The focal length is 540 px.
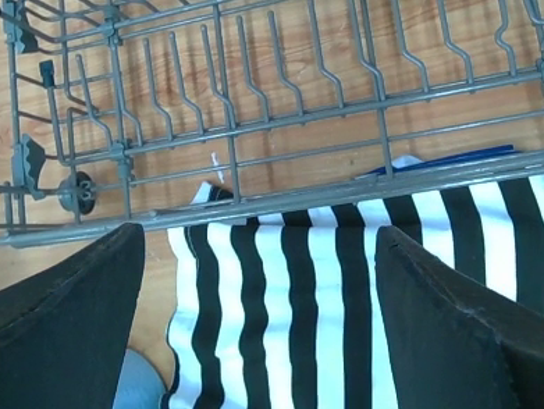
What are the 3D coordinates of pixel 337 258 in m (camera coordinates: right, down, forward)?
(0.046, 0.037, 0.380)

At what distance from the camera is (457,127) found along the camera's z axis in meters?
0.381

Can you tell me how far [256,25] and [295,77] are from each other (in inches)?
2.13

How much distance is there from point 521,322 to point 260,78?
366 millimetres

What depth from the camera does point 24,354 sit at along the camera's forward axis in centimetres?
8.3

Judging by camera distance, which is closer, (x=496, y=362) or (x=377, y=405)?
(x=496, y=362)

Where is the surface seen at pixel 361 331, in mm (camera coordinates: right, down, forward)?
(62, 88, 381)

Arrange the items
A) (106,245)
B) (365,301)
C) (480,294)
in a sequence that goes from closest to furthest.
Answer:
(480,294)
(106,245)
(365,301)

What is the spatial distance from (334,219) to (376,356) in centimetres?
9.9

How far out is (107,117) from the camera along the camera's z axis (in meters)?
0.467

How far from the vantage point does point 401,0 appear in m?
0.400

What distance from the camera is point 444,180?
0.253m

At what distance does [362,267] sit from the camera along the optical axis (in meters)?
0.379

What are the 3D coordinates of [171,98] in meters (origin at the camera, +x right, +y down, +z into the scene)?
(-0.083, -0.089, 0.447)

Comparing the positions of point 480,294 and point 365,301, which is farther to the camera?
point 365,301

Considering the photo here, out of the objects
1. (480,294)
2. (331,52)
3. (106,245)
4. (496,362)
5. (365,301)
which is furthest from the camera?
(331,52)

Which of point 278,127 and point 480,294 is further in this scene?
point 278,127

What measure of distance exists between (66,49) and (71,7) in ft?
0.235

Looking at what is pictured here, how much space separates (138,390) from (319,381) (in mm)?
141

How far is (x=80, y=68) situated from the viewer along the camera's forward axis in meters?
0.433

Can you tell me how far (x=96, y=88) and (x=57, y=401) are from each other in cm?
41.5

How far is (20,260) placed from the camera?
0.488 metres

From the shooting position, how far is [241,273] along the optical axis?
1.340 feet
